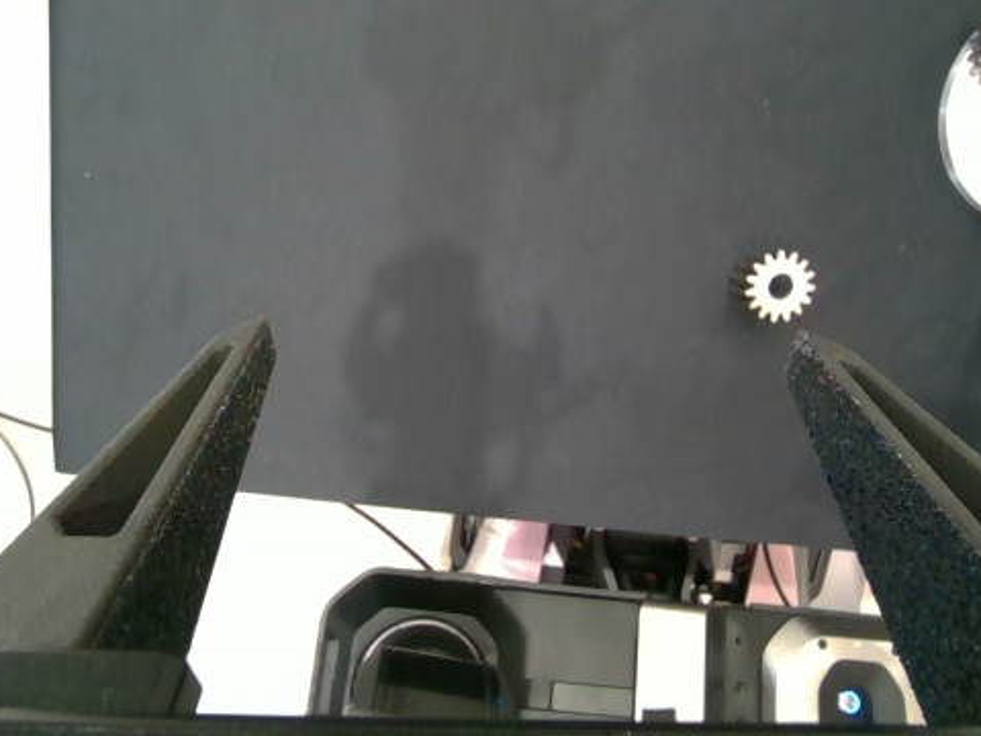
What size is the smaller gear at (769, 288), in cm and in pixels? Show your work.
Real span ≈ 4.0 cm
Edge pixels: (746, 303), (806, 267)
Span in pixels = √((806 − 746)² + (303 − 267)²) = 70 px
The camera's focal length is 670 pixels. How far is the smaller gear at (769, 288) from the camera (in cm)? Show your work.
Distance = focal length × real span ÷ span in pixels = 670 × 4.0 ÷ 70 = 38.3 cm
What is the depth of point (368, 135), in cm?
38.8
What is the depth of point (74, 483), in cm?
8.2
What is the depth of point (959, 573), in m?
0.079
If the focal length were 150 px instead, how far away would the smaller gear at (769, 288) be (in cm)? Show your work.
Distance = focal length × real span ÷ span in pixels = 150 × 4.0 ÷ 70 = 8.6 cm
